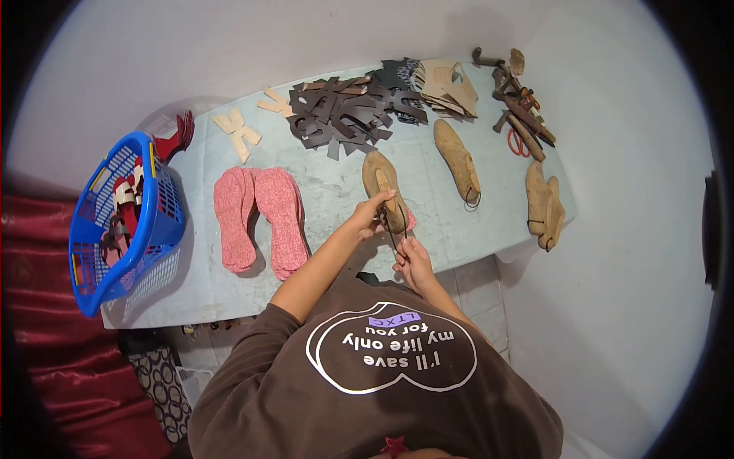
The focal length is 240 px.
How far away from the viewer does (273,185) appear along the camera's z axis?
0.52 meters

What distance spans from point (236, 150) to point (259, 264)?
0.34 metres

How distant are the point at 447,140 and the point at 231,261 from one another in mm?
635

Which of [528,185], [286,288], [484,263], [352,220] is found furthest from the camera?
[484,263]

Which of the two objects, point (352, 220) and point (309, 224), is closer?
point (352, 220)

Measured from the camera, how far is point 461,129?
634 mm

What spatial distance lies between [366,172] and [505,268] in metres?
1.16

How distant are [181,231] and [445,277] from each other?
4.252 ft

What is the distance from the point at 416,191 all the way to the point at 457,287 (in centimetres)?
92.7

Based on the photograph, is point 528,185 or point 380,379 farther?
point 528,185

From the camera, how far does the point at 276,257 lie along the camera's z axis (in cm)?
50.8

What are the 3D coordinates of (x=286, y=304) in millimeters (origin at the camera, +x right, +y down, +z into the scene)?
(-119, 118, 353)

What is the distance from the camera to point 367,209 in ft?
1.45

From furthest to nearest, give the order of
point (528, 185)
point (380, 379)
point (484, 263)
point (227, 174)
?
point (484, 263) → point (528, 185) → point (227, 174) → point (380, 379)

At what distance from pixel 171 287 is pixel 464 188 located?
90.2cm

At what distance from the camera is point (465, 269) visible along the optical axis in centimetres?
131.2

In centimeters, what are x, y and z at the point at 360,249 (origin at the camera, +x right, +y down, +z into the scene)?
(0.1, 4.5, 57.2)

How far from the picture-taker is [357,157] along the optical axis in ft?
1.99

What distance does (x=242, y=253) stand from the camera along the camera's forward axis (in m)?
0.50

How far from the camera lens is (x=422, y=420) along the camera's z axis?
0.13 metres

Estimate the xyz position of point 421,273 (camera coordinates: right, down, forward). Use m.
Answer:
(0.115, 0.080, 0.432)

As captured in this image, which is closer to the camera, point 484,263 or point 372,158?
point 372,158

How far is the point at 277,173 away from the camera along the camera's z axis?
52.8 cm
